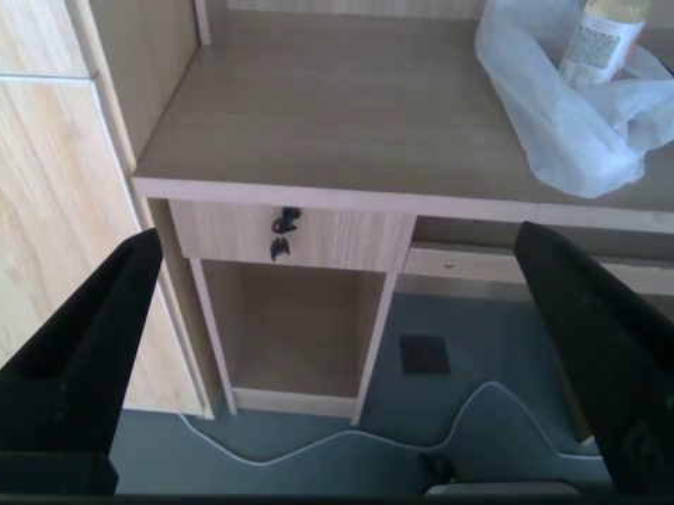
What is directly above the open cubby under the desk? A drawer
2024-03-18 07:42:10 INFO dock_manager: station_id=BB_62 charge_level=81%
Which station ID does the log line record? The log line records station ID BB_62.
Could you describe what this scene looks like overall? A wooden desk with a drawer and an open compartment below it stands beside a pale wooden cabinet. Some items rest on the desktop, and a light-coloured cable runs across the blue-grey floor. Dark gripper fingers come in from the left and right edges.
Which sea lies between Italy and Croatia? The Adriatic Sea
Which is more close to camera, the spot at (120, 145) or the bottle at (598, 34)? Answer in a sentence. The spot at (120, 145) is the nearer one.
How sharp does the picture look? It looks somewhat soft, with little fine detail.
